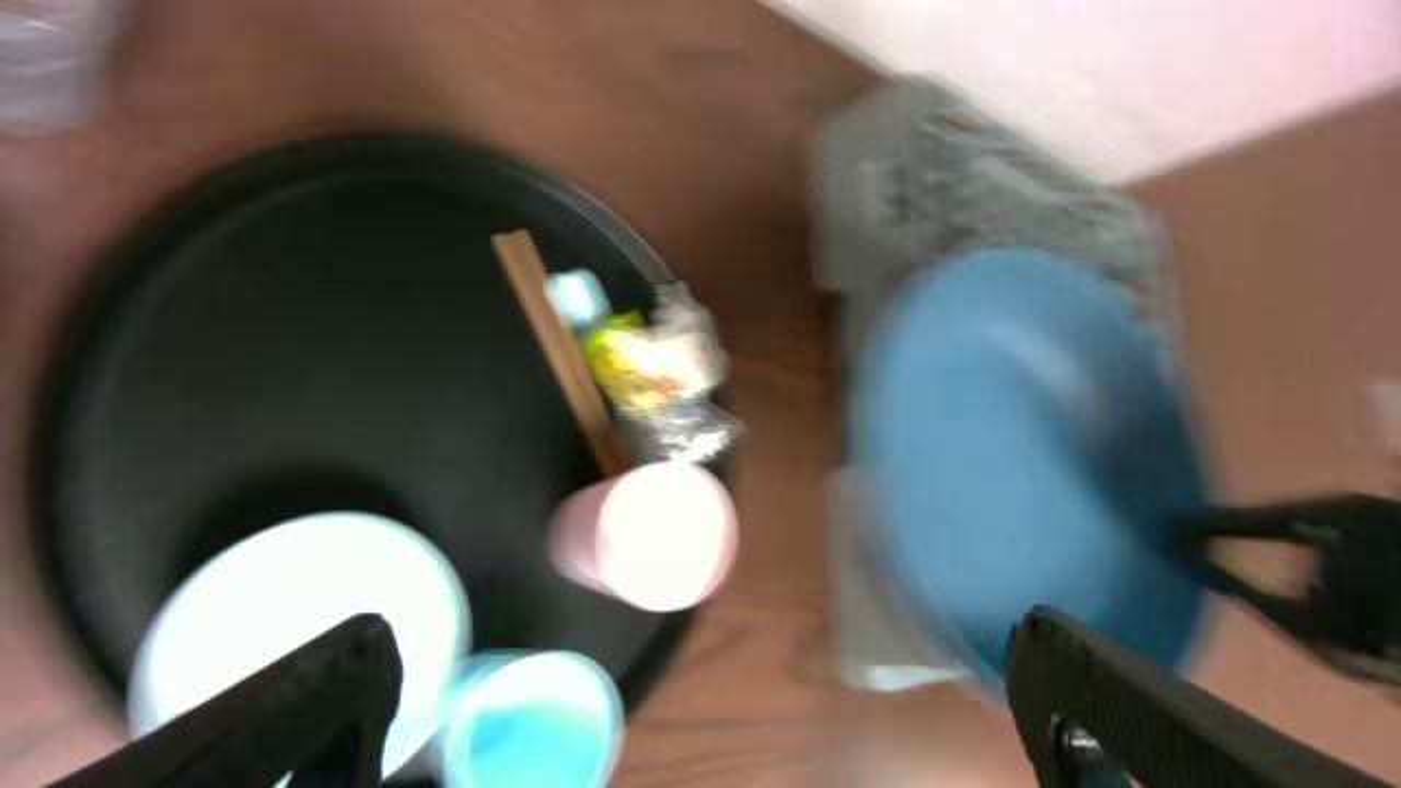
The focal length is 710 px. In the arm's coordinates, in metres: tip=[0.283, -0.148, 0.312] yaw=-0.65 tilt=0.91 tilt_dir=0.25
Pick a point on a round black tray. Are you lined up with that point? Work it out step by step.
Round black tray: pixel (303, 371)
Going straight down, the gripper lands at: (295, 573)
Offset right in the image ≈ -0.003 m
Offset up in the image ≈ 0.097 m
Image right, in the arm's axes = (cos(yaw), sin(yaw)) = (cos(-0.65), sin(-0.65)) = (0.796, -0.605)
Image up, in the arm's axes = (-sin(yaw), cos(yaw)) = (0.605, 0.796)
Move = offset right × image right + offset up × image up = -0.003 × (0.796, -0.605) + 0.097 × (0.605, 0.796) = (0.056, 0.079) m
New position = tip + move = (0.283, -0.148) + (0.056, 0.079) = (0.339, -0.069) m
Length of the move = √(0.056² + 0.079²) = 0.097 m
Lined up (within 0.02 m)? 0.097 ≥ 0.02, so no
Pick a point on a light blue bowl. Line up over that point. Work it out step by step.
Light blue bowl: pixel (1023, 436)
Going straight down, the gripper lands at: (295, 573)
Offset right in the image ≈ 0.275 m
Offset up in the image ≈ 0.068 m
Image right, in the arm's axes = (cos(yaw), sin(yaw)) = (cos(-0.65), sin(-0.65)) = (0.796, -0.605)
Image up, in the arm's axes = (-sin(yaw), cos(yaw)) = (0.605, 0.796)
Move = offset right × image right + offset up × image up = 0.275 × (0.796, -0.605) + 0.068 × (0.605, 0.796) = (0.260, -0.112) m
New position = tip + move = (0.283, -0.148) + (0.260, -0.112) = (0.543, -0.260) m
Length of the move = √(0.260² + (-0.112)²) = 0.283 m
Already lined up (within 0.02 m)? 0.283 ≥ 0.02, so no
